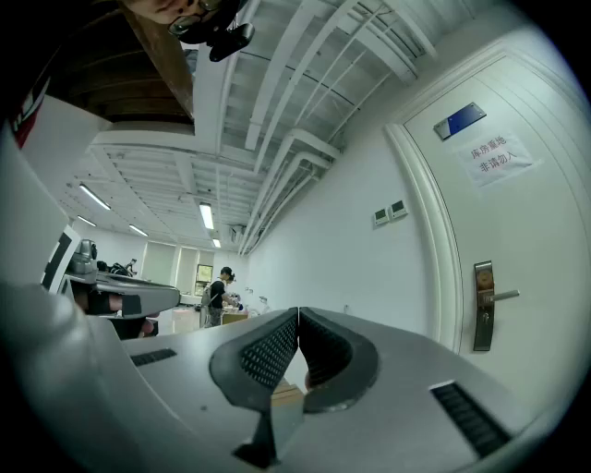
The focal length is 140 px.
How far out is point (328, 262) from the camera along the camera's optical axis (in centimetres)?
121.0

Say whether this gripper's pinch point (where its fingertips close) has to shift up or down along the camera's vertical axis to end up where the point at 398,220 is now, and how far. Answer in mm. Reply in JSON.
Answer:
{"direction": "up", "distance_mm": 154}

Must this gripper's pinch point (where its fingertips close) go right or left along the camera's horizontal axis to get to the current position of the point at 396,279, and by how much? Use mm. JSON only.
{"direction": "right", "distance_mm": 536}

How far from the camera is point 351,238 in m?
1.00

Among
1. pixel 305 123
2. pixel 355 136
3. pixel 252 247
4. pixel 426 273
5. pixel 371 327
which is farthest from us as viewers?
pixel 252 247

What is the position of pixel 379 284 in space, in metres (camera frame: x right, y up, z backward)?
(0.477, -0.269, -0.732)

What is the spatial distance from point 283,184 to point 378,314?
66.50 inches

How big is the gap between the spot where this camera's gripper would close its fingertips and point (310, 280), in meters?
1.38

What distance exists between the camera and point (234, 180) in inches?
85.08

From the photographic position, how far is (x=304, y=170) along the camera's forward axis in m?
1.71

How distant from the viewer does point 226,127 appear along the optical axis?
1.27 meters

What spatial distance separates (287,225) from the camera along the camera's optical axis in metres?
2.31

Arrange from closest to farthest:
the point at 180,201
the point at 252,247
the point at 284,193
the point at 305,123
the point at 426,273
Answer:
the point at 426,273 → the point at 305,123 → the point at 284,193 → the point at 180,201 → the point at 252,247

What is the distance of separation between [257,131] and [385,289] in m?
1.60

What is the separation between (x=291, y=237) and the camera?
2074mm

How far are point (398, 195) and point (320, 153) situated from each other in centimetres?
99.6

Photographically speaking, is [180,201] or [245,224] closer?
[180,201]

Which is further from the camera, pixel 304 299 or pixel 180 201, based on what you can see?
pixel 180 201

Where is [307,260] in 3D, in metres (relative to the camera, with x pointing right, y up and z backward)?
(0.114, -0.244, -1.541)

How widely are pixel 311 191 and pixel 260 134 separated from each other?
894mm

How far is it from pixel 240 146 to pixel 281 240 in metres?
1.60

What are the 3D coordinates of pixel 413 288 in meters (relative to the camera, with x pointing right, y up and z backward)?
(0.567, -0.248, -0.548)

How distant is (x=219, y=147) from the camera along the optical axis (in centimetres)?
127.8

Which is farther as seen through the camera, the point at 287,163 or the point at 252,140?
the point at 287,163

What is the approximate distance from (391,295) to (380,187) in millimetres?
659

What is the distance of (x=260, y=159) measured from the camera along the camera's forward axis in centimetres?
139.2

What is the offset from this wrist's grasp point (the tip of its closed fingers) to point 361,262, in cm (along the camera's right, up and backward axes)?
(43.5, -11.2, -77.7)
